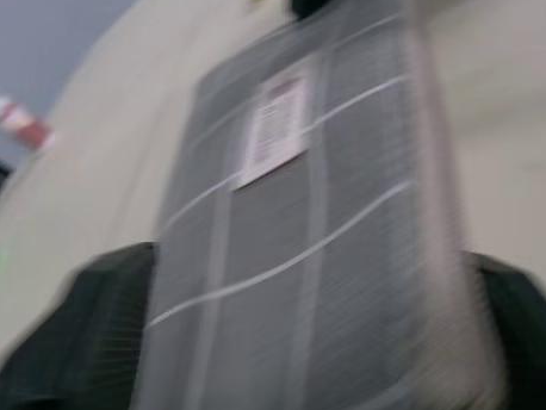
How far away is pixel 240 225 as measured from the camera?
139 millimetres

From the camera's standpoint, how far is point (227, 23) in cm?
34.6

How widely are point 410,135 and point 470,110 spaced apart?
0.021 m

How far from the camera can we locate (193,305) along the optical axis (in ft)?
0.424

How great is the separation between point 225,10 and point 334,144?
0.915 ft

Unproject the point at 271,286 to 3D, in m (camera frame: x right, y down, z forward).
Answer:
(0.000, 0.019, 0.112)

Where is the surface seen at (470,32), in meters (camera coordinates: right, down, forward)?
(0.059, -0.051, 0.145)

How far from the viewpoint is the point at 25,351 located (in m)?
0.063

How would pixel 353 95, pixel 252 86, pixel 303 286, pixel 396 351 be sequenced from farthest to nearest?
pixel 252 86
pixel 353 95
pixel 303 286
pixel 396 351

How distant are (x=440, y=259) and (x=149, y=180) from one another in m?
0.220

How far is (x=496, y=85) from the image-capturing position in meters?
0.125

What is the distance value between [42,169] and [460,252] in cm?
52.7

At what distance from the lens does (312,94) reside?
15.2 cm

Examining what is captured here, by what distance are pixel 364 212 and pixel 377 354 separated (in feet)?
0.115

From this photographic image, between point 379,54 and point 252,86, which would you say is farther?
point 252,86

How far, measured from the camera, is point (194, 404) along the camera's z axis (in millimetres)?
103

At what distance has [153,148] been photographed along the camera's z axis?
0.304 meters

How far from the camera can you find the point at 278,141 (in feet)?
0.495

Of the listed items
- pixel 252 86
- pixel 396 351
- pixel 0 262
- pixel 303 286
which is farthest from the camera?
pixel 0 262

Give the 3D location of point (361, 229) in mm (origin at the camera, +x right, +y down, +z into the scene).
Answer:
(18, 5, 99)

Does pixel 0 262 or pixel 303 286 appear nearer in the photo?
pixel 303 286

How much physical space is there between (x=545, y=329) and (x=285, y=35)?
17.2cm

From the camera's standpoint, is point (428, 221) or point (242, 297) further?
point (242, 297)
